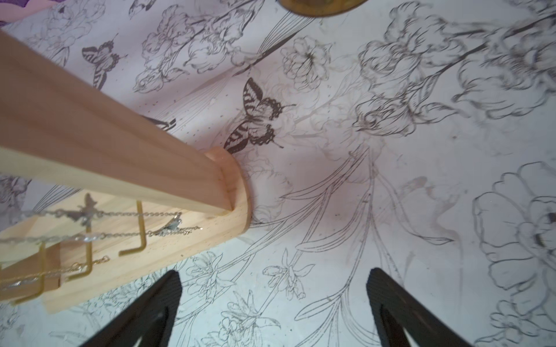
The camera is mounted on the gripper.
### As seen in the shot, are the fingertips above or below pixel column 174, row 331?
The fingertips appear above pixel column 174, row 331 in the shot.

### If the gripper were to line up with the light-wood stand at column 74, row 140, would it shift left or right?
Left for the light-wood stand at column 74, row 140.

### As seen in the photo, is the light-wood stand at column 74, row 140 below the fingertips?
No.

